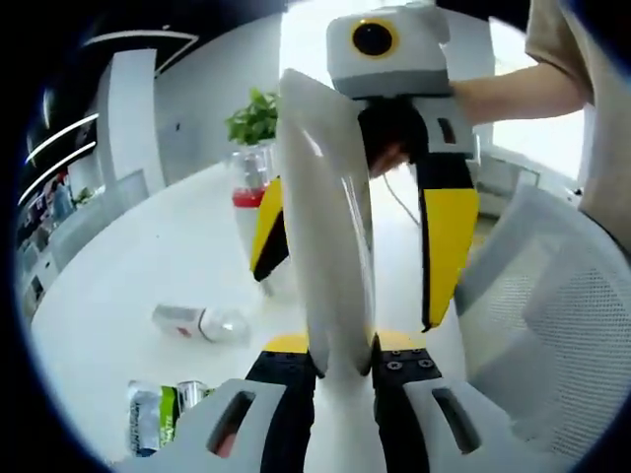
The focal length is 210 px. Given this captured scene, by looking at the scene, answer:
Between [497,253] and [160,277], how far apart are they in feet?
1.612

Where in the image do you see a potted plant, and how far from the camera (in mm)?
[254, 116], 705 mm

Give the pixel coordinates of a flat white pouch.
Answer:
[330, 217]

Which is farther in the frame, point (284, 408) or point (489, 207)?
point (489, 207)

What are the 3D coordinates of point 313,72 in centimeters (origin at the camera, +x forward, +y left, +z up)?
(162.8, 23.9, 176.7)

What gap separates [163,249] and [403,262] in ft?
1.479

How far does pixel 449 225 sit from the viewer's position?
81 mm

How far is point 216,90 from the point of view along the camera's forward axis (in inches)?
67.88

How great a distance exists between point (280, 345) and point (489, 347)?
0.718 ft

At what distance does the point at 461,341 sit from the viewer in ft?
0.557

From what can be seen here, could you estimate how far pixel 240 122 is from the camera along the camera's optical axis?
2.348ft

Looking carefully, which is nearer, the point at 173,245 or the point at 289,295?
the point at 289,295

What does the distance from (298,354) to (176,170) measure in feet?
11.004

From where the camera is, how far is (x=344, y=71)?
98 millimetres

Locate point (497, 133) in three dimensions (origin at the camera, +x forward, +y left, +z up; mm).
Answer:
(1512, -1738, 1176)

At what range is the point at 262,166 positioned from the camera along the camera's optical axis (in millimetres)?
159

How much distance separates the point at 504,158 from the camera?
56.34 inches

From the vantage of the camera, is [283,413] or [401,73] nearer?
[283,413]

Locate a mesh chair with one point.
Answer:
(553, 325)

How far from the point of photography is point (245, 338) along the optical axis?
0.185m
